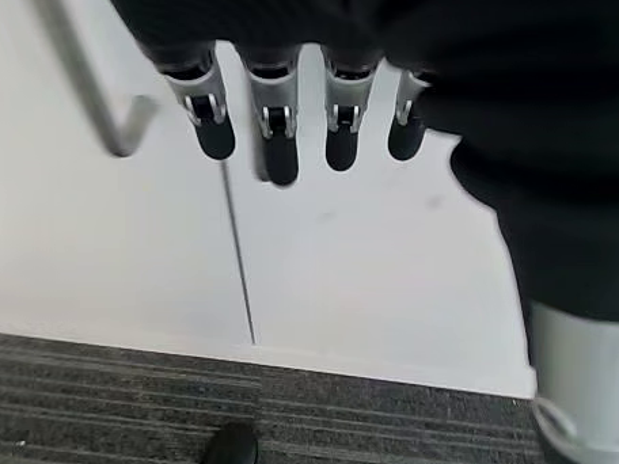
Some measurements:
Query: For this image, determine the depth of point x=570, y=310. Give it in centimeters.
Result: Looks like 7.0 cm.
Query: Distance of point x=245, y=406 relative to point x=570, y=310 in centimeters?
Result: I get 56.0 cm.
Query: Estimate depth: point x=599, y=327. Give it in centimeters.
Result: Somewhere near 6.9 cm.
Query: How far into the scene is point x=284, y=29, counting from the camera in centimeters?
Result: Around 7.1 cm.
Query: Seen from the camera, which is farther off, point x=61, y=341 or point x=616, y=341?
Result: My answer is point x=61, y=341.
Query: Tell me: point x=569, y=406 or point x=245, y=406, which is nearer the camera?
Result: The nearer one is point x=569, y=406.
